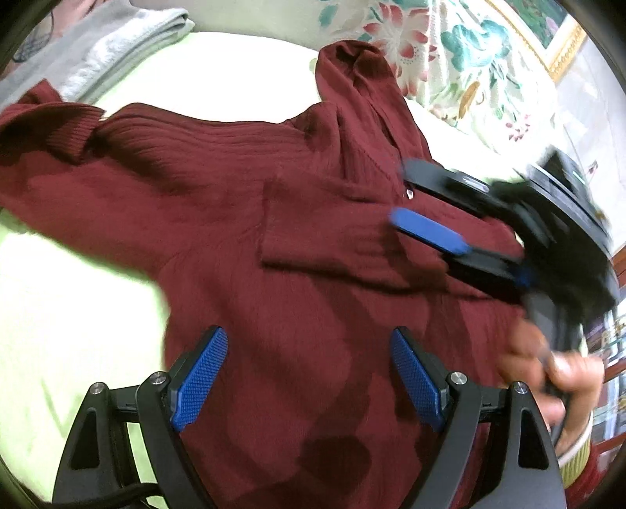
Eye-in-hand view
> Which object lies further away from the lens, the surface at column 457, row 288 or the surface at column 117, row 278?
The surface at column 457, row 288.
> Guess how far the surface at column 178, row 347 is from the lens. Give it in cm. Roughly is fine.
~12 cm.
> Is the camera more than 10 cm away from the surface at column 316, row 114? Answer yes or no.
Yes.
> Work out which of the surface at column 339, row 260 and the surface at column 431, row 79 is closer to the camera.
The surface at column 339, row 260.
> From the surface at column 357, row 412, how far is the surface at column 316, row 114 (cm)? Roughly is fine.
~28 cm.
